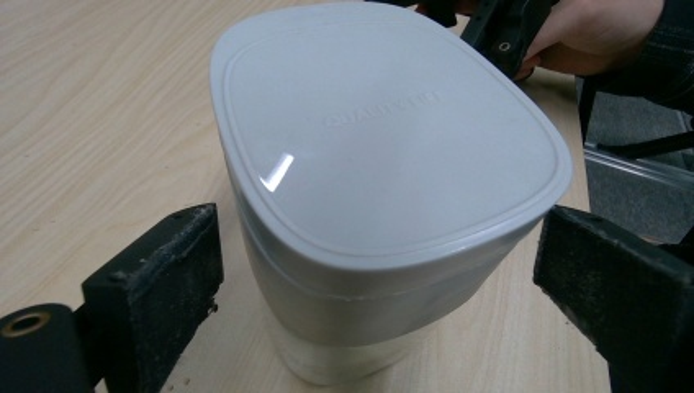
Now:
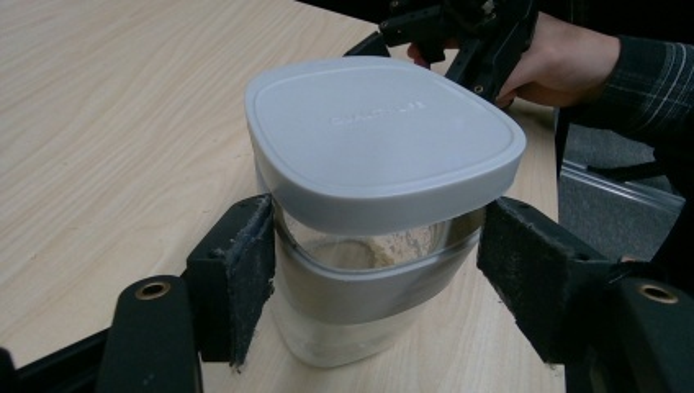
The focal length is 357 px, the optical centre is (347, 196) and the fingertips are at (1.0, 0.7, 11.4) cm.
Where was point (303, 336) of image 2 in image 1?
[298, 356]
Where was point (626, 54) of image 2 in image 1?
[671, 5]
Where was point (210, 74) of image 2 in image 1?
[193, 51]
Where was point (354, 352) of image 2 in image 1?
[362, 367]
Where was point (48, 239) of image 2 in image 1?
[4, 243]
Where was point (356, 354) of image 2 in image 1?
[363, 370]
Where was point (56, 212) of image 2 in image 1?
[15, 210]
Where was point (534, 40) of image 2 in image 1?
out of view
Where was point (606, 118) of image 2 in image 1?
[642, 83]
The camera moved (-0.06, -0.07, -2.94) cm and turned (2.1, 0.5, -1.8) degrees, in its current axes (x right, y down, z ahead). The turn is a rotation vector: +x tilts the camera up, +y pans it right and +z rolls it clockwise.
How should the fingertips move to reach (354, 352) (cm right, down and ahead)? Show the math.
Match in image 1: (362, 367)
Lens distortion: small
Corrected for the turn = (362, 367) rotated by (-2.1, -0.5, 1.8) degrees = (353, 384)
Shift in y = 384 - 352 = 32 px
Pixels from centre = 384 - 196 = 188 px
Depth = (focal length · move down - pixels from centre · move ahead) / shift = (357 · (-0.07) - 188 · (-2.94)) / 32 = (-24.99 - (-552.72)) / 32 = 527.73 / 32 = 16.5 cm
Right of the camera = (x - centre x) · depth / focal length = (354 - 347) · 16.5 / 357 = 0.3 cm
Down from the camera = (y - centre y) · depth / focal length = (352 - 196) · 16.5 / 357 = 7.2 cm
Offset = (right, down, depth) - fingertips = (0.3, 7.2, 16.5) - (1.0, 0.7, 11.4) = (-0.7, 6.5, 5.1) cm
If I closed now, would that point be between the fingertips? no
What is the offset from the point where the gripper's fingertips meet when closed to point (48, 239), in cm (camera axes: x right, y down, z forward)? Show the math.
Match in image 1: (4, 243)
Lens distortion: small
Corrected for the turn = (4, 243) rotated by (-2.1, -0.5, 1.8) degrees = (-5, 246)
Shift in x = -5 - 48 = -53 px
Pixels from centre = -5 - 347 = -352 px
Depth = (focal length · move right - pixels from centre · move ahead) / shift = (357 · (-0.06) - (-352) · (-2.94)) / (-53) = (-21.42 - 1034.88) / (-53) = -1056.3 / (-53) = 19.9 cm
Right of the camera ≈ -16.9 cm
Down from the camera ≈ 2.4 cm
Offset = (right, down, depth) - fingertips = (-16.9, 2.4, 19.9) - (1.0, 0.7, 11.4) = (-17.9, 1.7, 8.5) cm
If I closed now, would that point be between the fingertips? no
